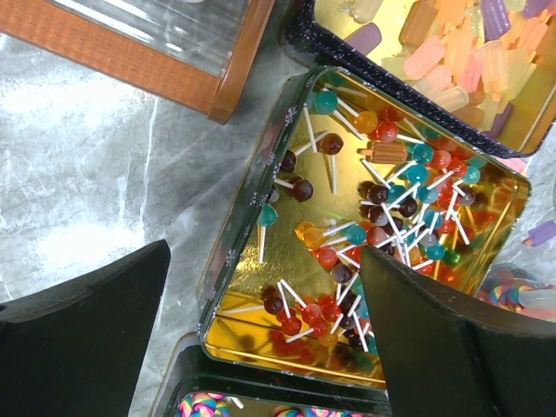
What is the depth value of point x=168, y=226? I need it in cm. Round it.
Around 22 centimeters.

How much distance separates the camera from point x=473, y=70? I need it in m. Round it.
Depth: 0.23 meters.

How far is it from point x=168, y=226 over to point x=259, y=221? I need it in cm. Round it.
approx 6 centimeters

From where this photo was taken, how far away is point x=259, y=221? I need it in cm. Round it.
Its depth is about 22 centimeters.

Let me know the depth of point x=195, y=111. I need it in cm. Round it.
Maybe 20 centimeters.

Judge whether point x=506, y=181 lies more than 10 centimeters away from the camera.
Yep.

